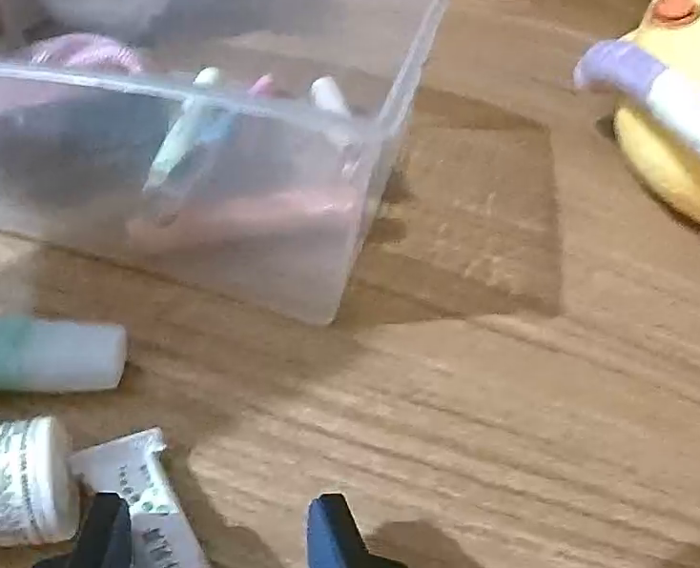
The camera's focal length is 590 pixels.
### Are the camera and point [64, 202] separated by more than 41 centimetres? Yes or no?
No.

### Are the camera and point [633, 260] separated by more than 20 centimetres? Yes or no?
Yes.

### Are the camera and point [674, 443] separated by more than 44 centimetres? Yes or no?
No.

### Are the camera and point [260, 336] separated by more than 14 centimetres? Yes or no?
Yes.

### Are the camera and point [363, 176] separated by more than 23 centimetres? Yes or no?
No.

